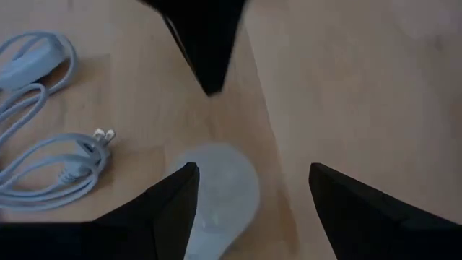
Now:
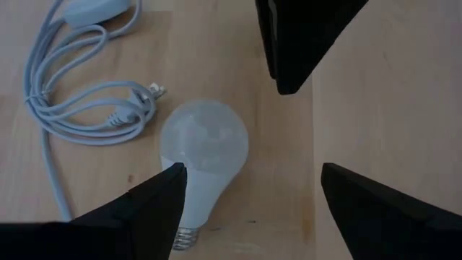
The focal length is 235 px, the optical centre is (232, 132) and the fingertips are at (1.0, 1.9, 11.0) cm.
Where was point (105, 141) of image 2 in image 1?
[60, 202]
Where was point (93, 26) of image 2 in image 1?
[31, 85]
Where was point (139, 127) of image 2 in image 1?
[93, 179]
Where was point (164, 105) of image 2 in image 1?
[116, 149]
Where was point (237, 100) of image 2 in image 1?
[191, 127]
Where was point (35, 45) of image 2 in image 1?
out of view
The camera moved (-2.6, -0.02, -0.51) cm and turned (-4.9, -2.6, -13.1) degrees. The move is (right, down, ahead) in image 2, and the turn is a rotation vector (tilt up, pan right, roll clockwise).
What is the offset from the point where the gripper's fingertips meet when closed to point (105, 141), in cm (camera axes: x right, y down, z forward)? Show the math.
Match in image 1: (60, 202)
Lens distortion: small
Without the rotation = (60, 202) rotated by (4.9, 2.6, 13.1) degrees = (70, 142)
Shift in x = 70 − 105 = -35 px
Pixels from centre = 70 − 232 = -162 px
Depth = (focal length × move right − pixels from centre × move ahead) ÷ shift = (235 × (-2.6) − (-162) × (-0.51)) ÷ (-35) = (-611 − 82.62) ÷ (-35) = -693.62 ÷ (-35) = 19.8 cm
Right of the camera = (x − centre x) × depth ÷ focal length = (105 − 232) × 19.8 ÷ 235 = -10.7 cm
Down from the camera = (y − centre y) × depth ÷ focal length = (141 − 132) × 19.8 ÷ 235 = 0.8 cm
From the fingertips = (right, down, depth) − fingertips = (-10.7, 0.8, 19.8) − (1.0, 1.9, 11.0) = (-11.7, -1.1, 8.8) cm
Between the fingers? no
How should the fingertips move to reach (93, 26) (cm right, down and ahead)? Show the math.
Match in image 1: (31, 85)
Lens distortion: small
Without the rotation = (31, 85) rotated by (4.9, 2.6, 13.1) degrees = (61, 23)
Shift in x = 61 − 93 = -32 px
Pixels from centre = 61 − 232 = -171 px
Depth = (focal length × move right − pixels from centre × move ahead) ÷ shift = (235 × (-2.6) − (-171) × (-0.51)) ÷ (-32) = (-611 − 87.21) ÷ (-32) = -698.21 ÷ (-32) = 21.8 cm
Right of the camera ≈ -13.1 cm
Down from the camera ≈ -10.0 cm
From the fingertips = (right, down, depth) − fingertips = (-13.1, -10.0, 21.8) − (1.0, 1.9, 11.0) = (-14.1, -11.9, 10.8) cm
Between the fingers? no
